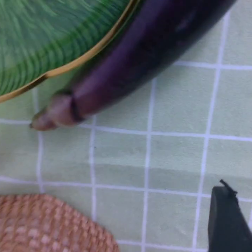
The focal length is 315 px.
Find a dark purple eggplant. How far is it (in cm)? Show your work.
Position in the image: (138, 52)
Edges: (113, 41), (148, 80)
Apparent size = sqrt((148 - 113)**2 + (80 - 41)**2) = 52 px
Actual size ~ 2.9 cm
Depth = focal length * actual size / apparent size = 315 * 2.9 / 52 = 17.6 cm
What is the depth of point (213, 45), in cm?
20.5
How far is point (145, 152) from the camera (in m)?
0.232
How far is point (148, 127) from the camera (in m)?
0.225
